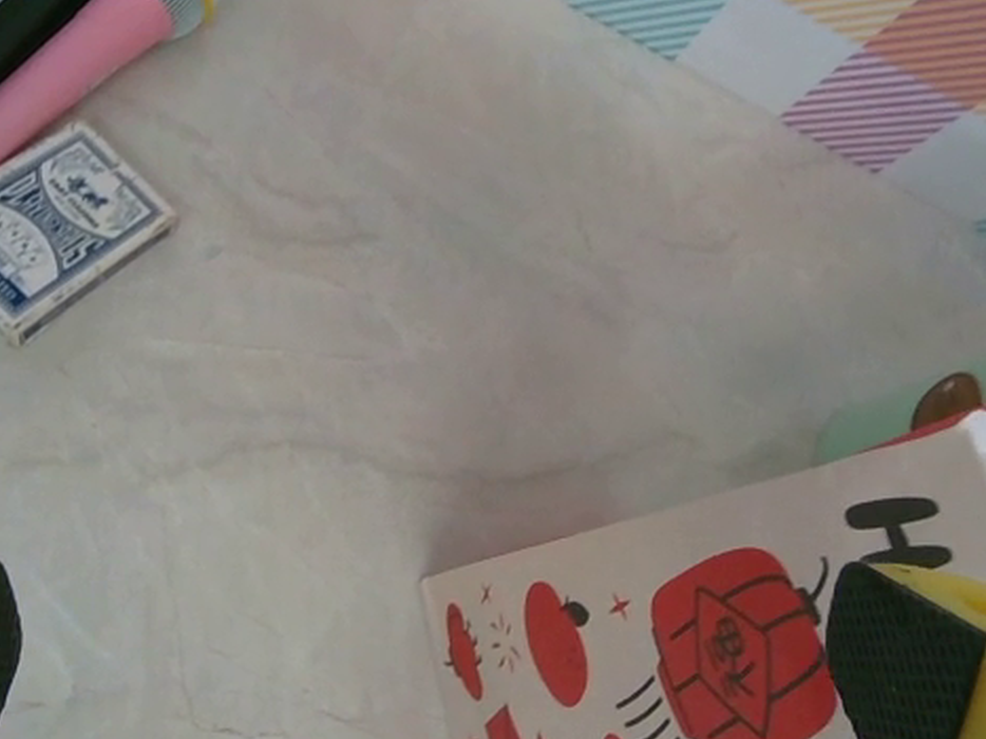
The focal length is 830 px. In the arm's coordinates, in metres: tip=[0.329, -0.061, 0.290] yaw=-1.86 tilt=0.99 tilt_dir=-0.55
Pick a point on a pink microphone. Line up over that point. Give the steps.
Pink microphone: at (70, 62)
Going straight down, the gripper lands at: (161, 697)
Gap right in the image ~ -0.079 m
Gap up in the image ~ 0.260 m
Image right, in the arm's axes = (cos(yaw), sin(yaw)) = (cos(-1.86), sin(-1.86)) = (-0.285, -0.958)
Image up, in the arm's axes = (-sin(yaw), cos(yaw)) = (0.958, -0.285)
Move = gap right * image right + gap up * image up = -0.079 * (-0.285, -0.958) + 0.260 * (0.958, -0.285) = (0.272, 0.002) m
New position = tip + move = (0.329, -0.061) + (0.272, 0.002) = (0.601, -0.059) m
Distance to move = sqrt(0.272**2 + 0.002**2) = 0.272 m
Already lined up (within 0.02 m)? 0.272 >= 0.02, so no
